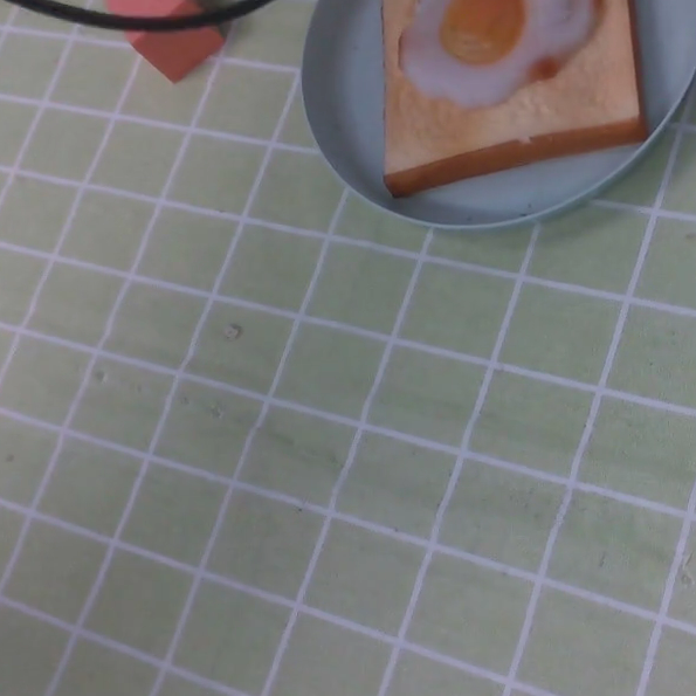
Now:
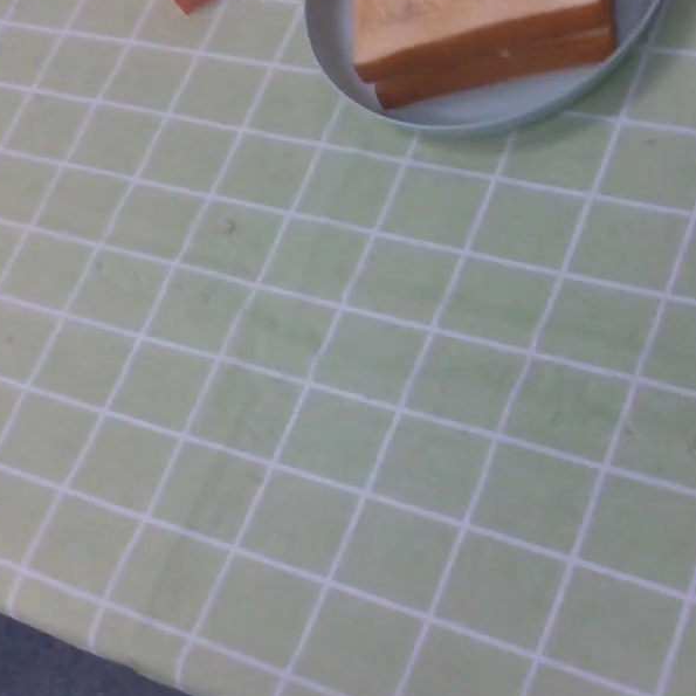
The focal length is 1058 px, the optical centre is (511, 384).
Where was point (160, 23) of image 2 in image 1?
[146, 94]
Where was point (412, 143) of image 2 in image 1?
[427, 236]
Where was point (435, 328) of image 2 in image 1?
[465, 451]
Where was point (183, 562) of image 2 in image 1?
out of view
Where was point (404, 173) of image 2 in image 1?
[420, 270]
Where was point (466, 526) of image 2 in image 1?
[511, 684]
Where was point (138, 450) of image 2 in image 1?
[153, 588]
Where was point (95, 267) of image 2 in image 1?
[94, 377]
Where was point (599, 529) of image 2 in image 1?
[655, 688]
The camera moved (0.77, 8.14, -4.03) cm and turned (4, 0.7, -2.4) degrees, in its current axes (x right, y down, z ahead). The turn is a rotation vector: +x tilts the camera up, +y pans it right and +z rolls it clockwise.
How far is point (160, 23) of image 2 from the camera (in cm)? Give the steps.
Match in image 1: (146, 94)
Lens distortion: small
With the camera's turn undone = (146, 94) rotated by (-4, -0.7, 2.4) degrees = (149, 156)
Shift in y = 156 - 23 = 133 px
Pixels from centre = 156 - 384 = -228 px
Depth = (focal length * move down - pixels from centre * move ahead) / shift = (1058 * 8.14 - (-228) * (-4.03)) / 133 = (8612.12 - 918.84) / 133 = 7693.28 / 133 = 57.8 cm
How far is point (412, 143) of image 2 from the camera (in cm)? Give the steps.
Match in image 1: (427, 236)
Lens distortion: small
With the camera's turn undone = (427, 236) rotated by (-4, -0.7, 2.4) degrees = (419, 307)
Shift in y = 307 - 143 = 164 px
Pixels from centre = 307 - 384 = -77 px
Depth = (focal length * move down - pixels from centre * move ahead) / shift = (1058 * 8.14 - (-77) * (-4.03)) / 164 = (8612.12 - 310.31) / 164 = 8301.81 / 164 = 50.6 cm
